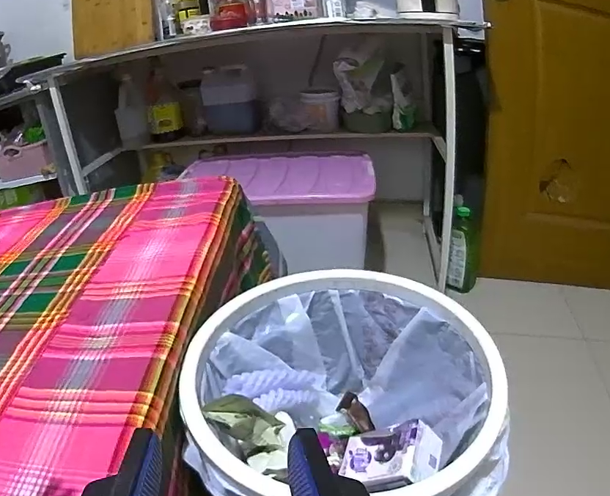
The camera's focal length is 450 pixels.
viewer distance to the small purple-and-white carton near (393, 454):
0.291m
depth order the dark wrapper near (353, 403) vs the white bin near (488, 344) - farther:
the dark wrapper
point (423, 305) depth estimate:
0.393m
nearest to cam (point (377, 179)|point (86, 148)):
point (86, 148)
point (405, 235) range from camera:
1.546m
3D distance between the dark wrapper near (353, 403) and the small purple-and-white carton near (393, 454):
0.145m
